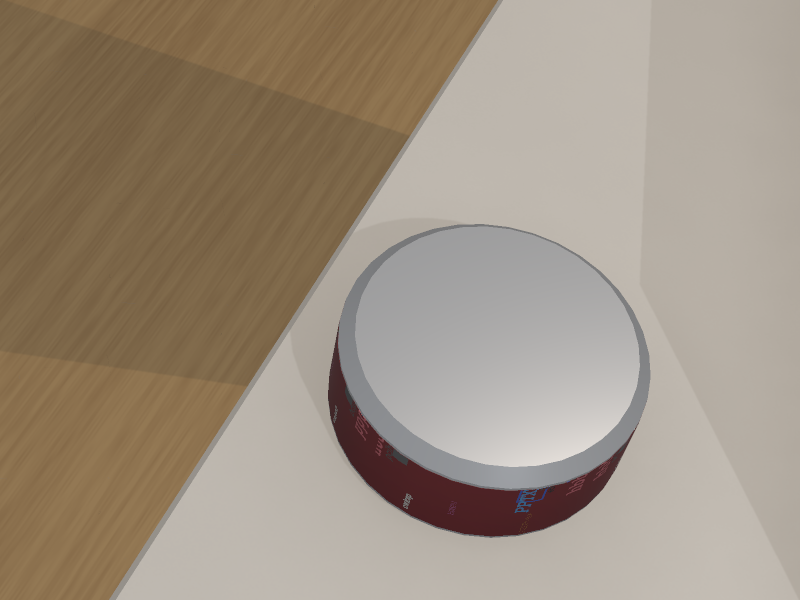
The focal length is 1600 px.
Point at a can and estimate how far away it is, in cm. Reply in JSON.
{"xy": [486, 379], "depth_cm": 41.7}
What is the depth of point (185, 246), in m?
1.495
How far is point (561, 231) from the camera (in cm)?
49.6
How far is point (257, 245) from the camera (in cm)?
150.8
